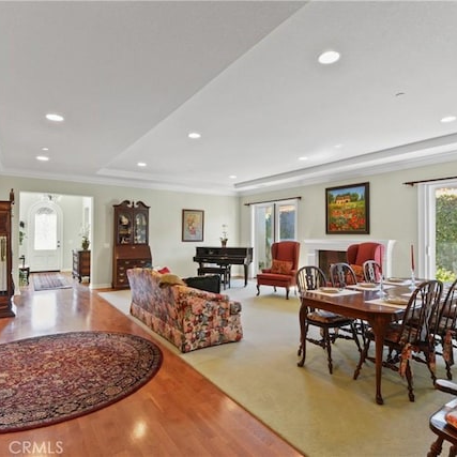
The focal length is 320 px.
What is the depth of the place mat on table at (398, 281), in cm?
423.4
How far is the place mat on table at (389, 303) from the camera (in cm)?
291.6
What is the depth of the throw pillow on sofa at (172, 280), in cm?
390.3
